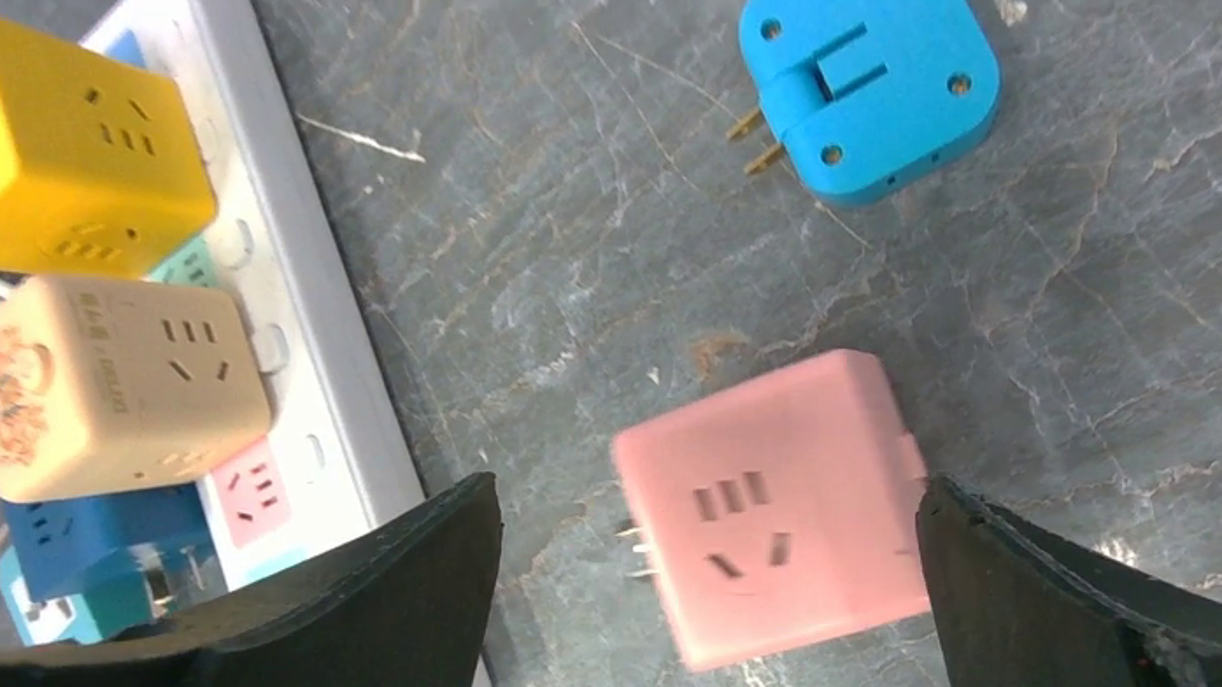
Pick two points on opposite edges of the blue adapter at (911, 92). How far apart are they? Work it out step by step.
Real size ≈ 6.3 cm
Endpoints: (758, 92), (998, 92)
Size in pixels = 998 − 758 = 240 px
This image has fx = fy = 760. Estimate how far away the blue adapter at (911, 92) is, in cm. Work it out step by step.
Distance from the camera = focal length × real size / size in pixels = 760 × 6.3 / 240 = 19.9 cm
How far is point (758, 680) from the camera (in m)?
0.23
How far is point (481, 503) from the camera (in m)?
0.14
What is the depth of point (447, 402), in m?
0.27
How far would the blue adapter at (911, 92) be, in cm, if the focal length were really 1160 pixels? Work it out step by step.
Distance from the camera = focal length × real size / size in pixels = 1160 × 6.3 / 240 = 30.4 cm
